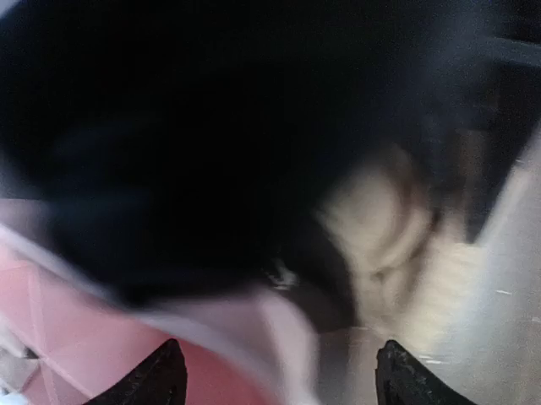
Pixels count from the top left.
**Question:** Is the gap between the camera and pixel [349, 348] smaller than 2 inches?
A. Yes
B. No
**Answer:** B

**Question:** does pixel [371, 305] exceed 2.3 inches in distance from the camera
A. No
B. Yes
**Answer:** B

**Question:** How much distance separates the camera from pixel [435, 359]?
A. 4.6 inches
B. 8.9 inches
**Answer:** A

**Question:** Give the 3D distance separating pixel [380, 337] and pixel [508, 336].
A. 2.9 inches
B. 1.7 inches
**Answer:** A

